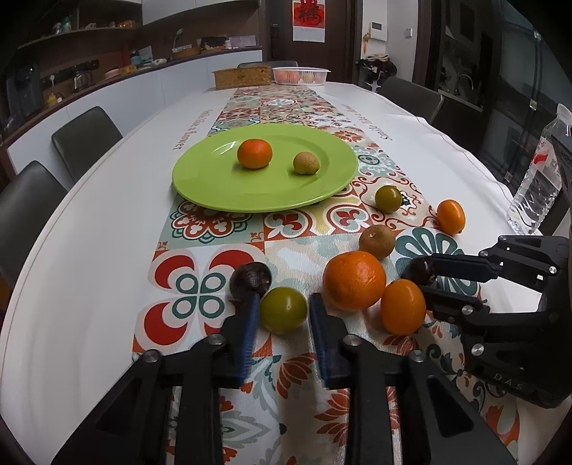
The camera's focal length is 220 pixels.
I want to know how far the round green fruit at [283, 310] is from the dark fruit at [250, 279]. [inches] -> ~1.1 in.
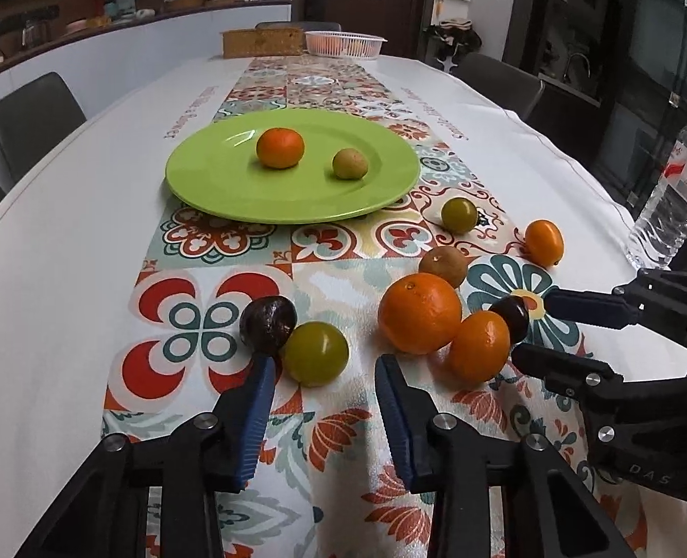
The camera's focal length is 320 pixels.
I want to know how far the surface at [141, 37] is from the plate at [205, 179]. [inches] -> ~75.4 in.
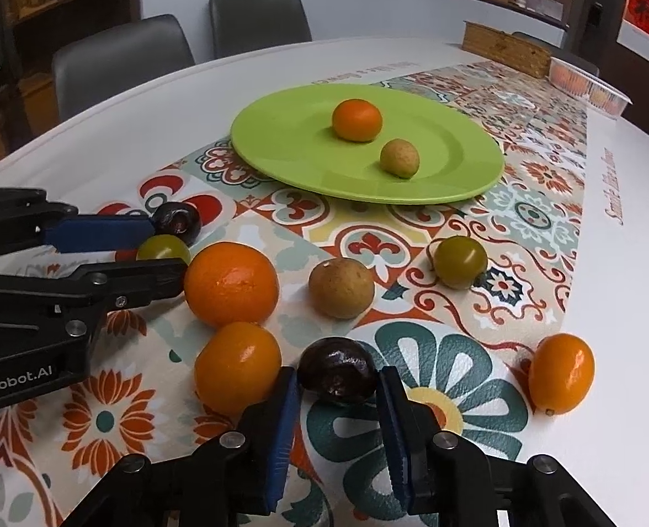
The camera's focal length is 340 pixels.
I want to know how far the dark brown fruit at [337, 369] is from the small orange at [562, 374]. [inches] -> ~3.7 in.
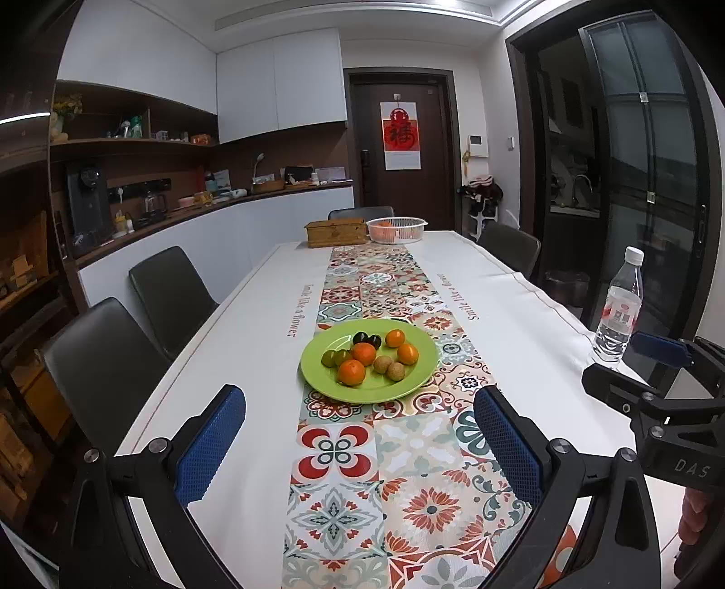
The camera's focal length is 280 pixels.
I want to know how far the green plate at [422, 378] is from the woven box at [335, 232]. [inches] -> ~35.5 in.
